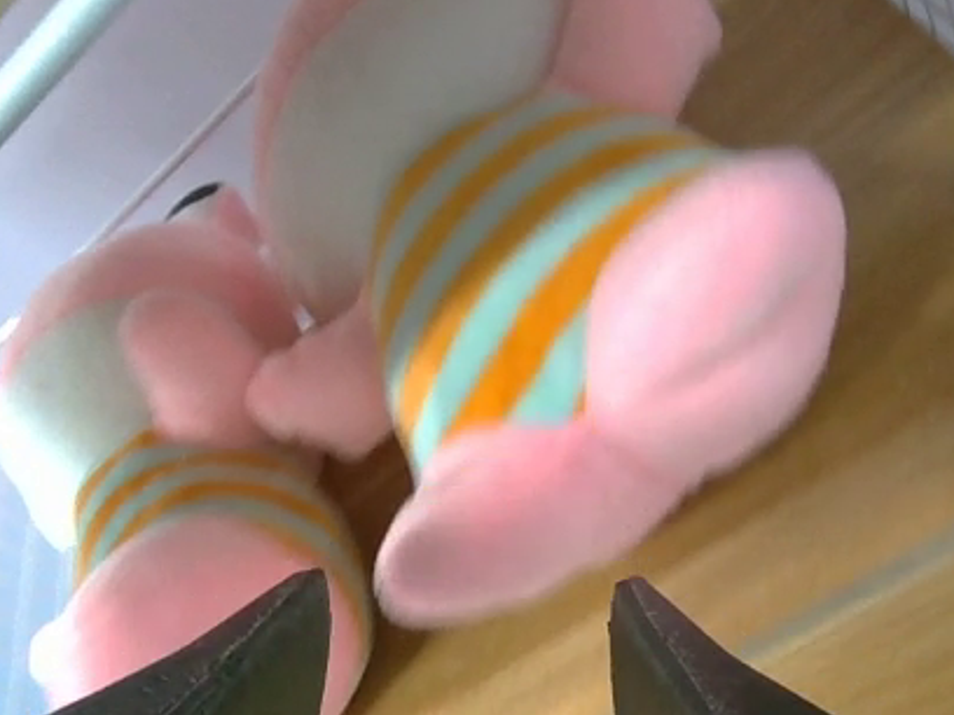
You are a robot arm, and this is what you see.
Horizontally, the pink toy near (134, 452) is offset from the gripper to the left.
Moving straight along its axis, the tool tip reaches the level of the striped belly near (503, 227) after 6 centimetres.
The approach depth from the fingertips to the pink toy near (134, 452) is about 7 centimetres.
